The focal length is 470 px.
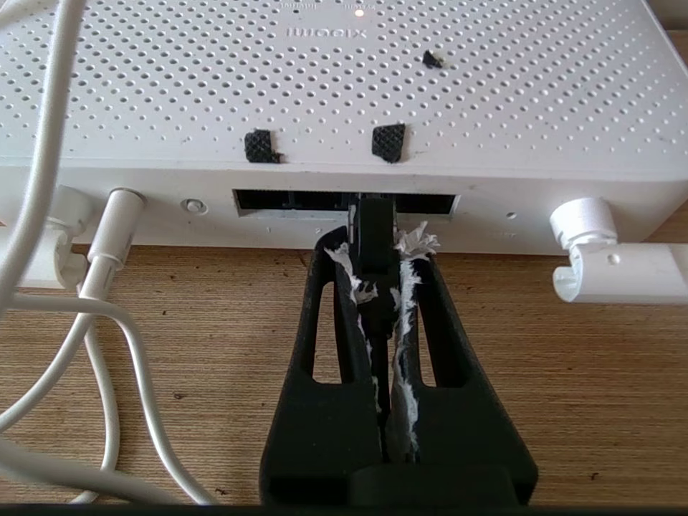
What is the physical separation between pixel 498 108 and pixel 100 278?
0.102 metres

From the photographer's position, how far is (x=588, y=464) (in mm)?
111

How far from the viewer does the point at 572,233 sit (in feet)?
0.369

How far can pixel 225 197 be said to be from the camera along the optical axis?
0.113 meters

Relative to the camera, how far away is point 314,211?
120 millimetres

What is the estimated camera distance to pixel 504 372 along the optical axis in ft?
0.403

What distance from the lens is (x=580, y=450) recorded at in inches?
4.44

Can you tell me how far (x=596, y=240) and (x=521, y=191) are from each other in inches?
0.80

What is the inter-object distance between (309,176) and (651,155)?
8.1cm

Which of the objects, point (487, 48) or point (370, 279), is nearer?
point (370, 279)

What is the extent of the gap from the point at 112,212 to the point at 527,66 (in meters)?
0.112

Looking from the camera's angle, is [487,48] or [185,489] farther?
[487,48]

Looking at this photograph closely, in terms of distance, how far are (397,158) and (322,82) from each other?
30 millimetres

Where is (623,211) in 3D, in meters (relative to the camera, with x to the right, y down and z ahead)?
(0.070, -0.012, 0.120)

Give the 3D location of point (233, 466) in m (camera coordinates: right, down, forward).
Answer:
(-0.025, 0.048, 0.106)

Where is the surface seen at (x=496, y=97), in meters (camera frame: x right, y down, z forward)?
(0.038, -0.040, 0.119)

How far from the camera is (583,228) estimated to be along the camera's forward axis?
111 millimetres

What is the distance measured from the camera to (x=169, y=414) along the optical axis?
0.366 feet

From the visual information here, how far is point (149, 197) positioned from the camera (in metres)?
0.113

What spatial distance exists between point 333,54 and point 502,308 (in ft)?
0.272
